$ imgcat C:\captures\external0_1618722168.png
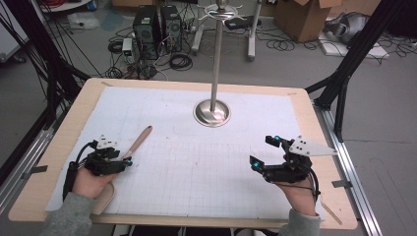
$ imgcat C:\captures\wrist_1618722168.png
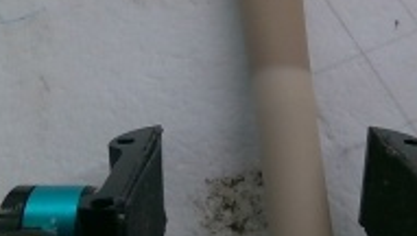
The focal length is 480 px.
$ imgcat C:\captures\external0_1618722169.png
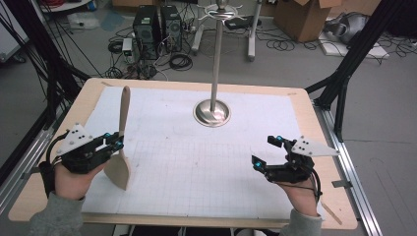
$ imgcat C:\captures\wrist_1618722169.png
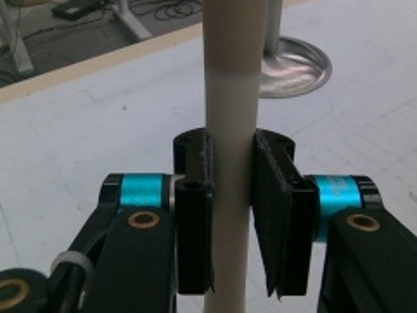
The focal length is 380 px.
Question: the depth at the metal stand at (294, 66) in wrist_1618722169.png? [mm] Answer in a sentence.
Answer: The distance between the lens and the metal stand at (294, 66) in wrist_1618722169.png is 444 mm.

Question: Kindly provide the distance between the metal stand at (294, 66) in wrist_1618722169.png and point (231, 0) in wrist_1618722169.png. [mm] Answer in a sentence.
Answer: The estimated distance from point (231, 0) in wrist_1618722169.png to the metal stand at (294, 66) in wrist_1618722169.png is 389 mm.

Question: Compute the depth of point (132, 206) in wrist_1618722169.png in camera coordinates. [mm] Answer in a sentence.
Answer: Point (132, 206) in wrist_1618722169.png appears at a camera distance of 80 mm.

